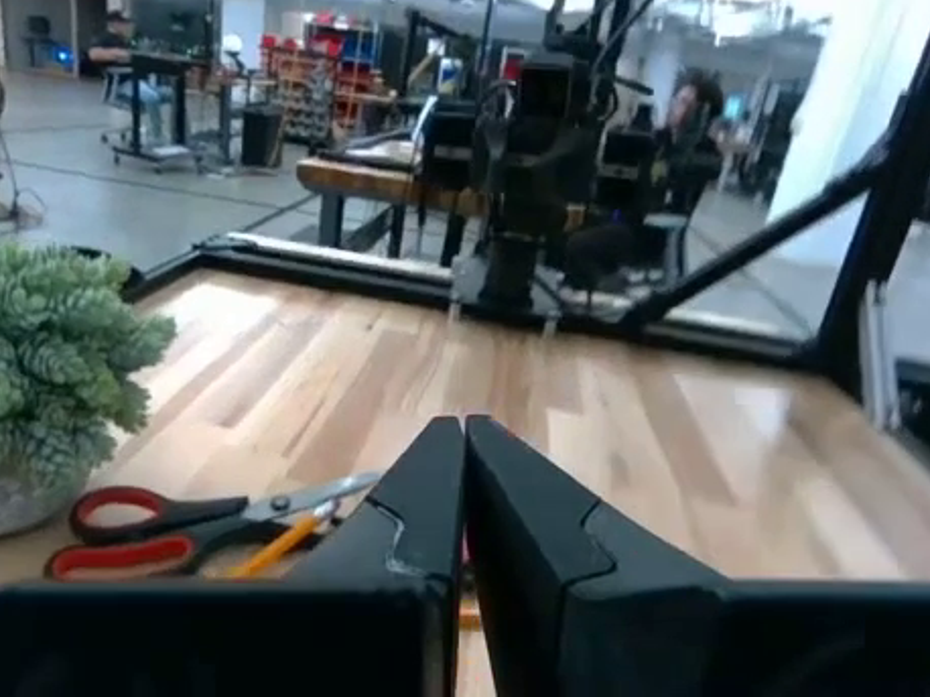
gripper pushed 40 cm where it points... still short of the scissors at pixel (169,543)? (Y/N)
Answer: N.
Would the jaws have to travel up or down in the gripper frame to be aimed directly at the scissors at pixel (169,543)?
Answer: Down.
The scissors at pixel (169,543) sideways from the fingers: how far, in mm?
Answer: 133 mm left.
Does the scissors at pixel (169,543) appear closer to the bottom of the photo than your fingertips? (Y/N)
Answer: Y.
